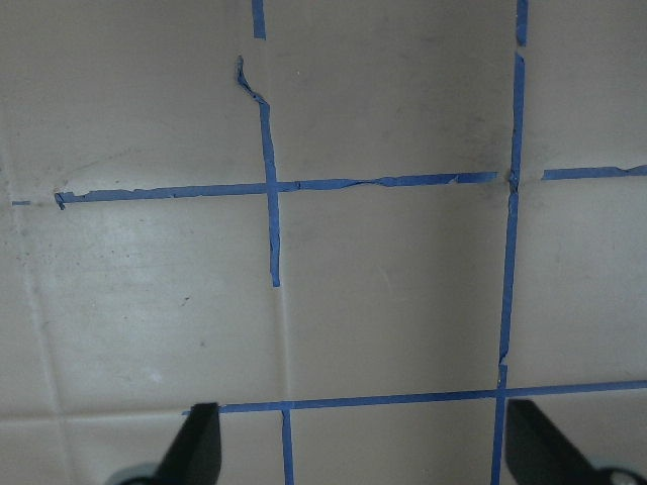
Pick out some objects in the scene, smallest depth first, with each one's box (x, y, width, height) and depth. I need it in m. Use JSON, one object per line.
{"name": "blue tape strip", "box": [252, 0, 14, 39], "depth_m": 0.414}
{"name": "blue tape strip", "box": [517, 0, 12, 46], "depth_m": 0.422}
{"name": "blue tape strip", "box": [542, 165, 105, 16], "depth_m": 0.459}
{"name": "blue tape strip", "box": [505, 380, 142, 17], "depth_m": 0.515}
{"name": "blue tape strip", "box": [282, 409, 12, 76], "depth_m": 0.517}

